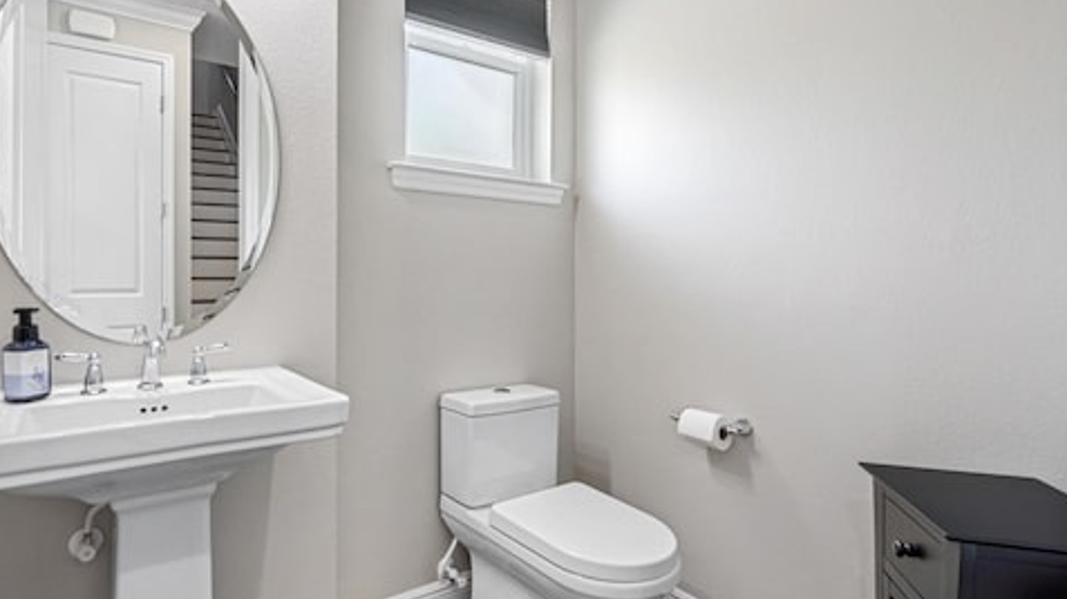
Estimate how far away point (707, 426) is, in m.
1.78
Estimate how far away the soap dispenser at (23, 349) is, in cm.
125.7
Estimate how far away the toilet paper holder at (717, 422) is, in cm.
175.9
